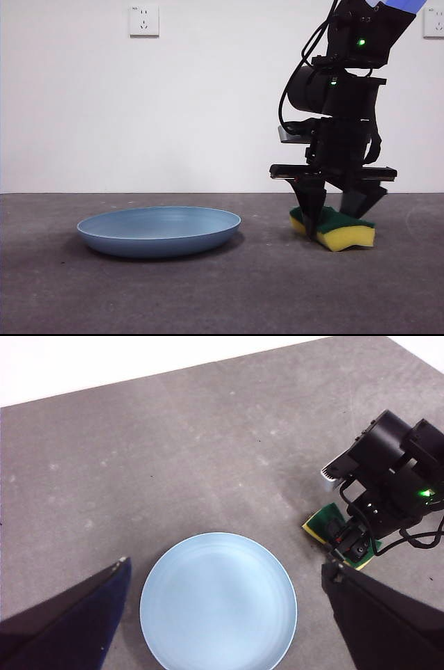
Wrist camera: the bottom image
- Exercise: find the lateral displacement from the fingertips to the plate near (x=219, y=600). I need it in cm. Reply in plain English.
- I need to move sideways to line up with the plate near (x=219, y=600), and the move is 1.1 cm to the left.
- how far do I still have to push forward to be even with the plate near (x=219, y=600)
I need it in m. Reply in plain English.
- The forward offset of the plate near (x=219, y=600) from the gripper's fingertips along the tool axis is 0.241 m.
